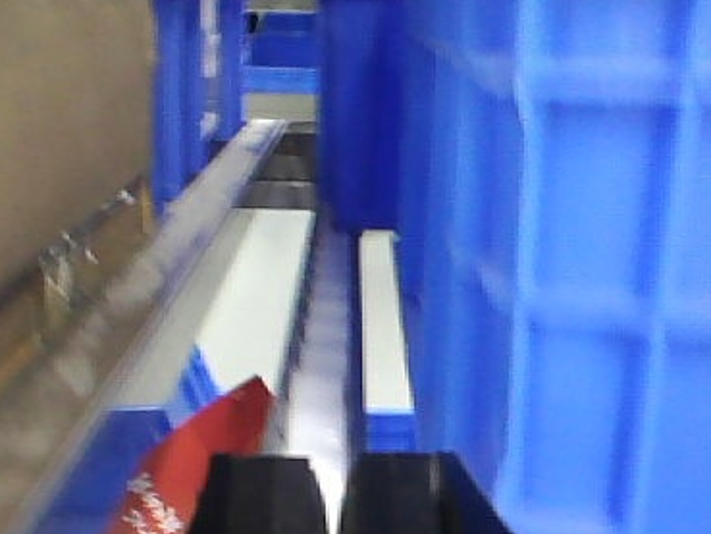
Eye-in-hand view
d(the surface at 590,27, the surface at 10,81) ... 235 mm
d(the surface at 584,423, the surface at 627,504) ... 22 mm
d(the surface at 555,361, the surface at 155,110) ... 487 mm
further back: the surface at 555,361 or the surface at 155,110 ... the surface at 155,110
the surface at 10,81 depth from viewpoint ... 355 mm
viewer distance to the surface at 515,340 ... 220 mm
